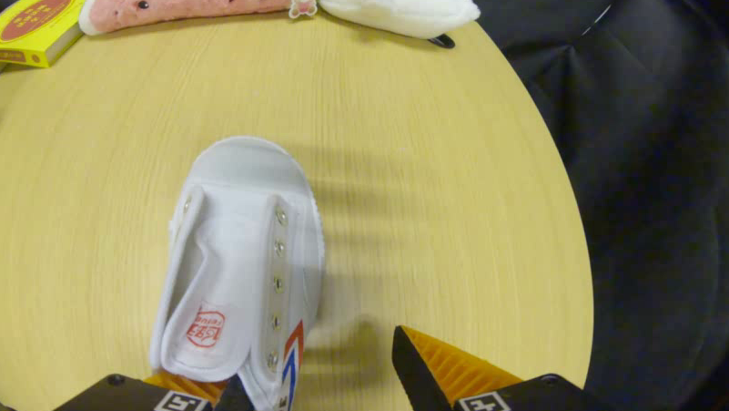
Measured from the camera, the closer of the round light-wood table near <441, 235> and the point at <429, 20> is the round light-wood table near <441, 235>.
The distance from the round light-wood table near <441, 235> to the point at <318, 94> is seventeen centimetres.
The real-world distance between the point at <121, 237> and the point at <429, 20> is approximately thirty-nine centimetres.
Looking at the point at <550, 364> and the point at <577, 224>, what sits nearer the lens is the point at <550, 364>.
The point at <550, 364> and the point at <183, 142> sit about thirty-nine centimetres from each other.
